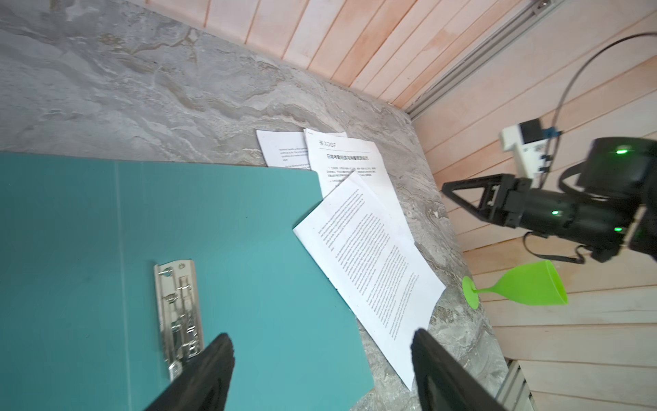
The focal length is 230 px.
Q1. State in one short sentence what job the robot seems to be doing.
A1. It seems to be filing loose sheets of paper into a folder.

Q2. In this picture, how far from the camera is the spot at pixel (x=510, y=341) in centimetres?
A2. 61.0

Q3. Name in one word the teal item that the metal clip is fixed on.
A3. Folder

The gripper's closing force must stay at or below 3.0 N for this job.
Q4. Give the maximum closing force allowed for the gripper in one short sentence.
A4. The maximum closing force is 3.0 N.

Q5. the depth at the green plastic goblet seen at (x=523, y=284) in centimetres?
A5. 47.6

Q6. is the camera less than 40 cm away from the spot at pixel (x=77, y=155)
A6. yep

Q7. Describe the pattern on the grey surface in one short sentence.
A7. It has a marble-like pattern of wavy veins.

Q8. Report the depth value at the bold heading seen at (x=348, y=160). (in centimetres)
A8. 46.0

